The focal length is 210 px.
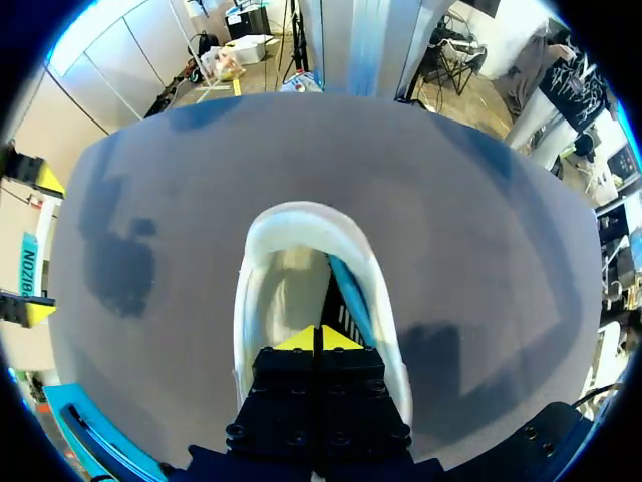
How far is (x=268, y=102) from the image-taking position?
24.4 centimetres

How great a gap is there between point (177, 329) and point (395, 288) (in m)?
0.233

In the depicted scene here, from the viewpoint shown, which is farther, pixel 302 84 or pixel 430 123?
pixel 302 84

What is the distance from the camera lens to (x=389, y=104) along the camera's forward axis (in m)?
0.236

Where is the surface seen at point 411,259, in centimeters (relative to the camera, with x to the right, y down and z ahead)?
(8.8, 1.3, 18.9)

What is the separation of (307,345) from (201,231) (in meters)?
0.182

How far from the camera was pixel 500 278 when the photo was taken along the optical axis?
17.8 centimetres

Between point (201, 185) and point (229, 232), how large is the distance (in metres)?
0.078

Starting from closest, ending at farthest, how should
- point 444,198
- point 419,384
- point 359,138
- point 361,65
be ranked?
point 419,384, point 444,198, point 359,138, point 361,65

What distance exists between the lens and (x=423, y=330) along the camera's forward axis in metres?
0.174

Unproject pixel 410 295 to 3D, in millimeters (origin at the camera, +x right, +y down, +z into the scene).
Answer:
(85, 46, 182)

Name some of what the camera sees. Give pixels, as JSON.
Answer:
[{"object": "white shoe", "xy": [301, 214]}]

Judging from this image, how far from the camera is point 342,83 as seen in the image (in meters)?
0.478

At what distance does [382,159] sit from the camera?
0.214m

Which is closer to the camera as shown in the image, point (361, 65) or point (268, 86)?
point (361, 65)

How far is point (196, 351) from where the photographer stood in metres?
0.177

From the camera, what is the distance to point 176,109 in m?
0.261

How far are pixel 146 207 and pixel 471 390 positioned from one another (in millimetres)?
471
